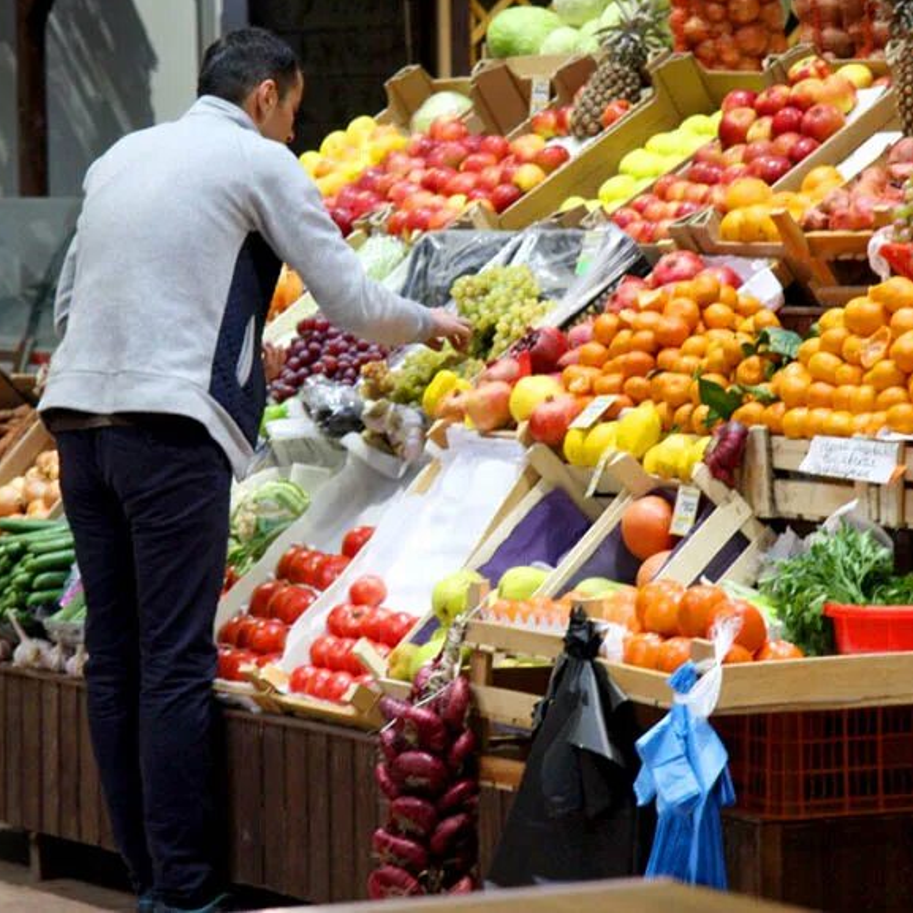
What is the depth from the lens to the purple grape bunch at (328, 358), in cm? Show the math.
Edges: (281, 354), (388, 354)
True size across the line of sight ~ 24.7 cm
Apparent size = 388 - 281 = 107 px
Focal length ~ 5650 px
Depth = focal length * true size / apparent size = 5650 * 24.7 / 107 = 1304.3 cm
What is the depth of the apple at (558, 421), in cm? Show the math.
Edges: (567, 393), (538, 443)
True size across the line of sight ~ 10.9 cm
Apparent size = sqrt((567 - 538)**2 + (443 - 393)**2) = 58 px
Depth = focal length * true size / apparent size = 5650 * 10.9 / 58 = 1061.8 cm
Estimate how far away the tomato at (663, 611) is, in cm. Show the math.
Edges: (663, 580), (663, 636)
True size across the line of sight ~ 9.3 cm
Apparent size = 636 - 580 = 56 px
Depth = focal length * true size / apparent size = 5650 * 9.3 / 56 = 938.3 cm
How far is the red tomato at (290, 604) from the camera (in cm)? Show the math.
Edges: (305, 585), (273, 618)
True size across the line of sight ~ 9.4 cm
Apparent size = sqrt((305 - 273)**2 + (618 - 585)**2) = 46 px
Depth = focal length * true size / apparent size = 5650 * 9.4 / 46 = 1154.6 cm
